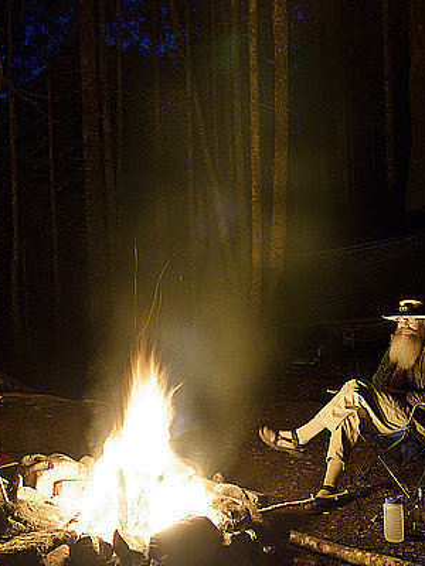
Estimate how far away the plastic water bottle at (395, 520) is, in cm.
317.8
